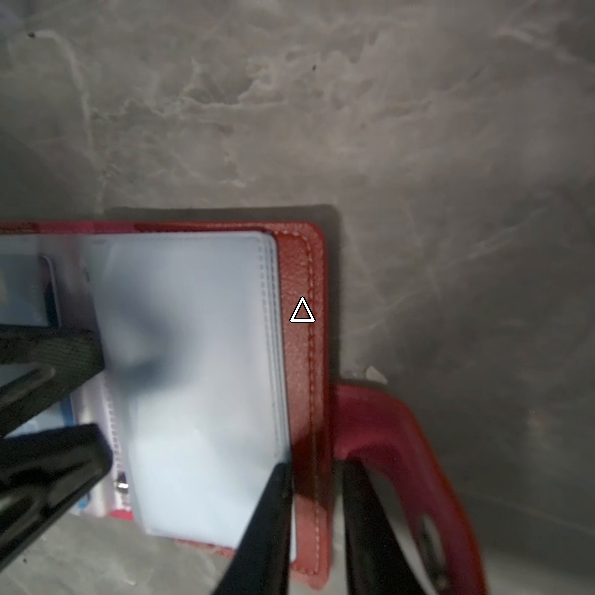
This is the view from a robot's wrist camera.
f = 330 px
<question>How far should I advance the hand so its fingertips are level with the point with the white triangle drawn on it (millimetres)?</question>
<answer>16mm more.</answer>
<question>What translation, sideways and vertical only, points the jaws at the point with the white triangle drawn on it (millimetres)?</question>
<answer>Move the gripper 2mm to the left and 43mm up.</answer>
